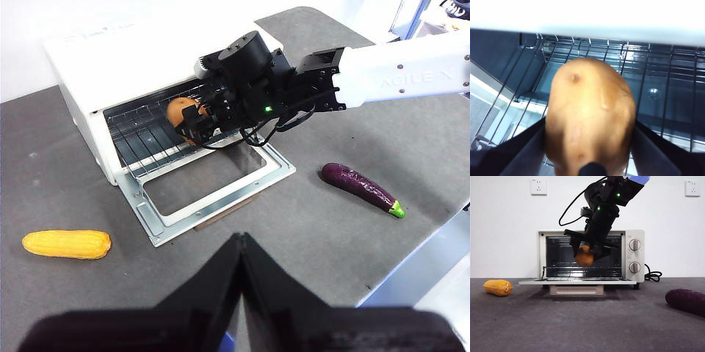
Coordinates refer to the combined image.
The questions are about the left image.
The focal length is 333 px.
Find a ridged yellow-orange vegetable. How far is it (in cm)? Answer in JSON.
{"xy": [67, 244], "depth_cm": 51.8}
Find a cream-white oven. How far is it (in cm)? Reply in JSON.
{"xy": [96, 51], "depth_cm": 54.5}
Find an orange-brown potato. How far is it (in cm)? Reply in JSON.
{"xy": [180, 111], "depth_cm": 58.4}
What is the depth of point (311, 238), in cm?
59.3
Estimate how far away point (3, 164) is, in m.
0.655
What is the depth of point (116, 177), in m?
0.599
